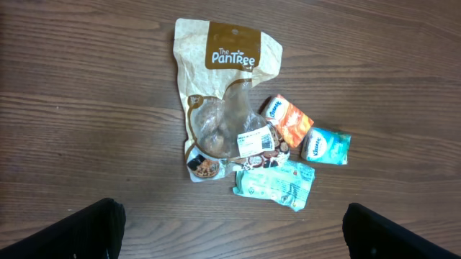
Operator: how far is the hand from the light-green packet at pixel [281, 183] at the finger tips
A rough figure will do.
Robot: Right now, the light-green packet at pixel [281, 183] is 26 cm from the gripper tips.
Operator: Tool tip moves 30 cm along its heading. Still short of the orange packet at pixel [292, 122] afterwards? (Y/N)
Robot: N
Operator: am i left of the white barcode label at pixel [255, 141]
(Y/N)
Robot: Y
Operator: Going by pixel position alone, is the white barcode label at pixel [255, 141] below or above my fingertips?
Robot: The white barcode label at pixel [255, 141] appears above the fingertips in the picture.
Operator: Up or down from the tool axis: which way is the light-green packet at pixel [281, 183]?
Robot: To aim directly at the light-green packet at pixel [281, 183], the end effector must shift, in its own frame, down.
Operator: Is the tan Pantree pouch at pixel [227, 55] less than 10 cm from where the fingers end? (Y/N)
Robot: N
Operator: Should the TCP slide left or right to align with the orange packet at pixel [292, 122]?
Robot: To bring the tool in line with the orange packet at pixel [292, 122], nudge it right.
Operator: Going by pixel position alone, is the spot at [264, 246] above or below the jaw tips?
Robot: The spot at [264, 246] appears below the jaw tips in the shot.
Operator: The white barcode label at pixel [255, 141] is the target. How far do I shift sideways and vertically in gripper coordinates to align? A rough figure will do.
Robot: In the gripper's own frame, pointing the fingers straight at the white barcode label at pixel [255, 141] calls for a shift of 3 cm to the right and 8 cm down.
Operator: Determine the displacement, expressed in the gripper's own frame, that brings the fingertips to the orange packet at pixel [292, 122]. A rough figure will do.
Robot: In the end effector's own frame, reaching the orange packet at pixel [292, 122] takes a move of 9 cm to the right, 7 cm down and 25 cm forward.
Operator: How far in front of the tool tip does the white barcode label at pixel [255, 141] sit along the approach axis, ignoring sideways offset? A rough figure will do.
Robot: The forward distance from the fingertips along the approach axis to the white barcode label at pixel [255, 141] is 20 cm.
